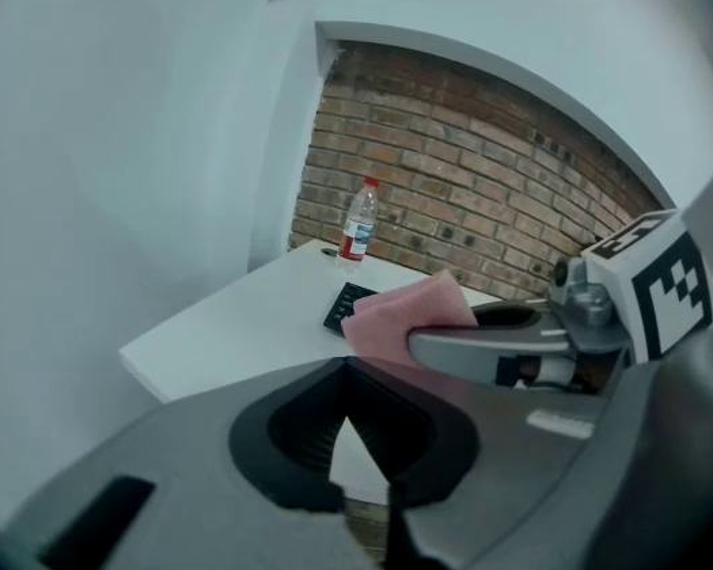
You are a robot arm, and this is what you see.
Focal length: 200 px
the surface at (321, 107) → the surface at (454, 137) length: 43.4 cm
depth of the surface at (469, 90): 42.7 cm
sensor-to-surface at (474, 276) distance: 64.9 cm
